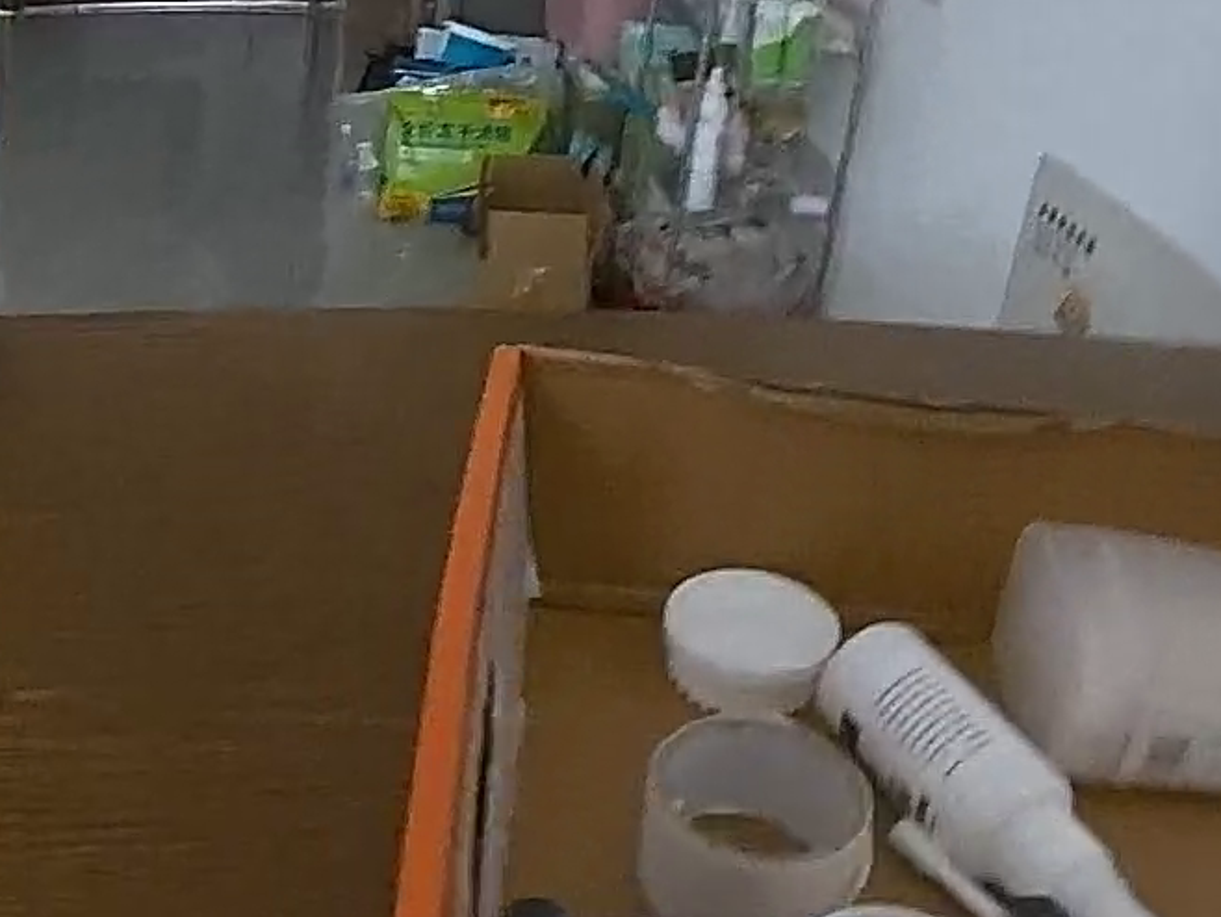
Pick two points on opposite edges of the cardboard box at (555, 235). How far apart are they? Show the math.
True size ≈ 18.1 cm
Edge pixels: (477, 230), (599, 239)
Size in the image = √((599 - 477)² + (239 - 230)²) = 122 px
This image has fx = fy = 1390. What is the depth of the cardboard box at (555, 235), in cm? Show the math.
Distance from the camera = focal length · true size / size in the image = 1390 · 18.1 / 122 = 206.2 cm
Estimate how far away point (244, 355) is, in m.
0.430
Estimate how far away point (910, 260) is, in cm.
181.6
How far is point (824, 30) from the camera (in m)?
1.851
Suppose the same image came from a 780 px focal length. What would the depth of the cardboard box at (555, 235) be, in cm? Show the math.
Distance from the camera = focal length · true size / size in the image = 780 · 18.1 / 122 = 115.7 cm
